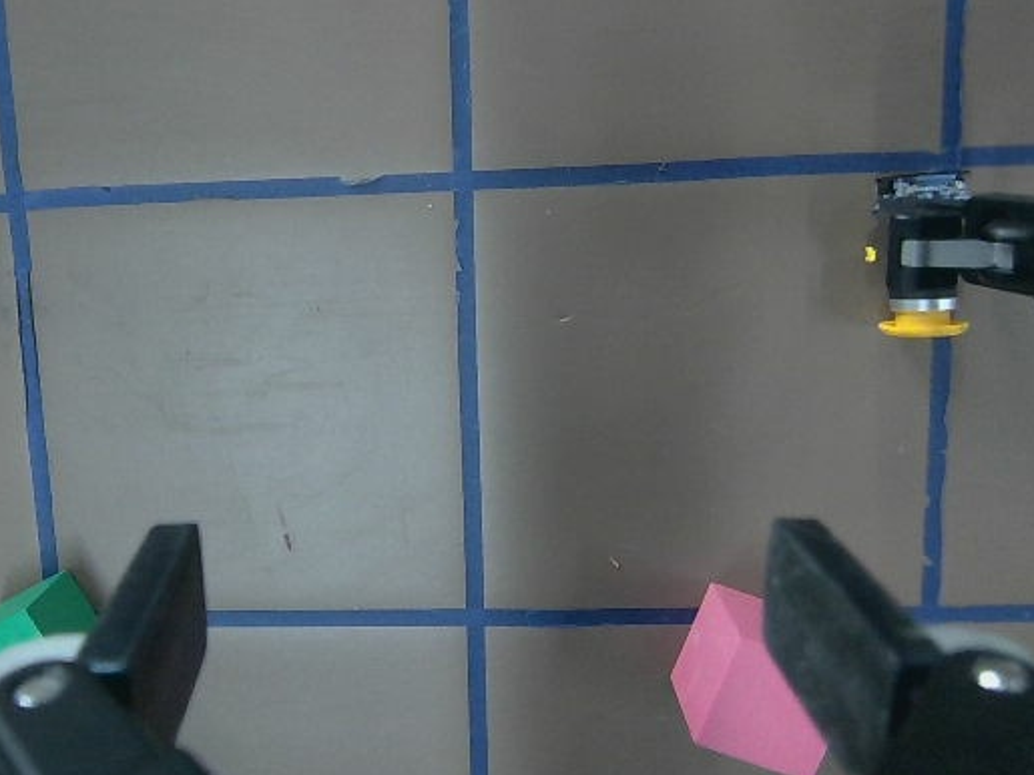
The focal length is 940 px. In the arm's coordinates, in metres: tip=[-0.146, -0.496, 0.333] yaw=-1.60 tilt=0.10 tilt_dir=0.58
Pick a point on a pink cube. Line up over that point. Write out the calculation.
Pink cube: pixel (745, 715)
Spot straight below the gripper: (491, 309)
Offset right in the image ≈ 0.122 m
Offset up in the image ≈ -0.190 m
Image right, in the arm's axes = (cos(yaw), sin(yaw)) = (cos(-1.60), sin(-1.60)) = (-0.029, -1.000)
Image up, in the arm's axes = (-sin(yaw), cos(yaw)) = (1.000, -0.029)
Move = offset right × image right + offset up × image up = 0.122 × (-0.029, -1.000) + (-0.190) × (1.000, -0.029) = (-0.194, -0.116) m
Target = tip + move = (-0.146, -0.496) + (-0.194, -0.116) = (-0.340, -0.612) m
Length of the move = √((-0.194)² + (-0.116)²) = 0.226 m
Lined up before the move (within 0.02 m)? 0.226 ≥ 0.02, so no
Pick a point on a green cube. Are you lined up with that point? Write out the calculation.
Green cube: pixel (53, 605)
Spot straight below the gripper: (491, 309)
Offset right in the image ≈ -0.236 m
Offset up in the image ≈ -0.159 m
Image right, in the arm's axes = (cos(yaw), sin(yaw)) = (cos(-1.60), sin(-1.60)) = (-0.029, -1.000)
Image up, in the arm's axes = (-sin(yaw), cos(yaw)) = (1.000, -0.029)
Move = offset right × image right + offset up × image up = -0.236 × (-0.029, -1.000) + (-0.159) × (1.000, -0.029) = (-0.152, 0.241) m
Target = tip + move = (-0.146, -0.496) + (-0.152, 0.241) = (-0.298, -0.255) m
Length of the move = √((-0.152)² + 0.241²) = 0.285 m
Lined up (within 0.02 m)? 0.285 ≥ 0.02, so no
